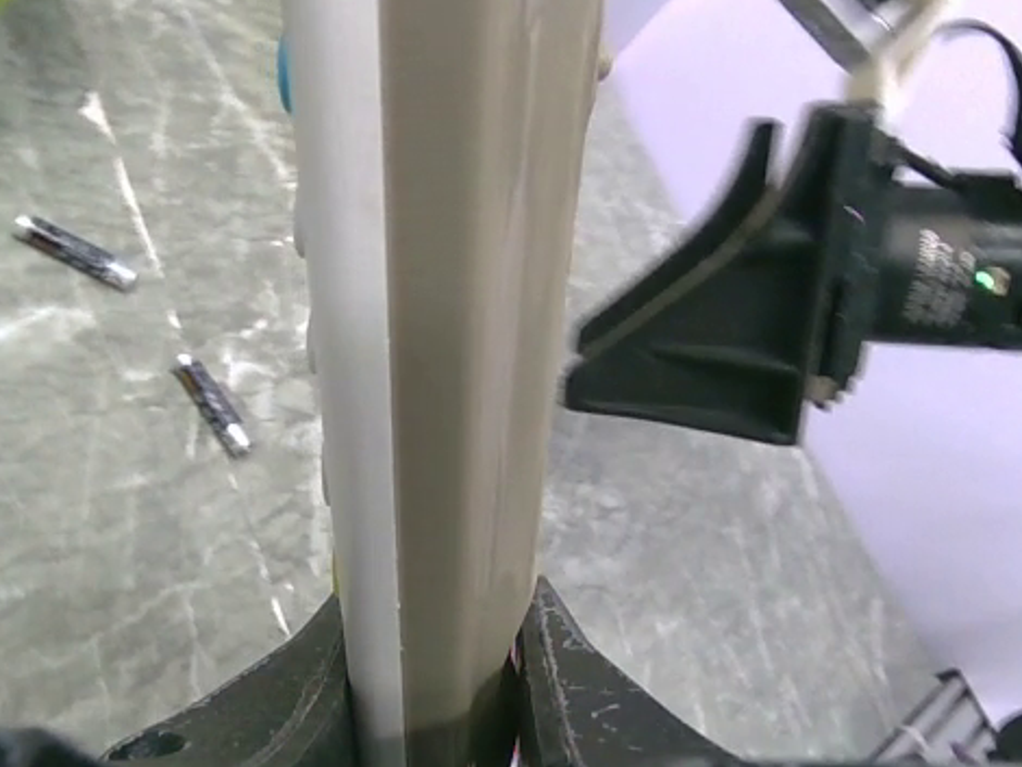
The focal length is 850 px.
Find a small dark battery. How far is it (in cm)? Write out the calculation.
Location: (214, 407)
Endpoints: (181, 355), (245, 453)
Size in the image = √((245 − 181)² + (453 − 355)²) = 117 px
True size ≈ 4.6 cm
Distance = focal length × true size ÷ size in the image = 850 × 4.6 ÷ 117 = 33.4 cm
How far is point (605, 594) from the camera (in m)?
0.446
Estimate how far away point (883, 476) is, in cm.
77.1
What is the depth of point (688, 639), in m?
0.480
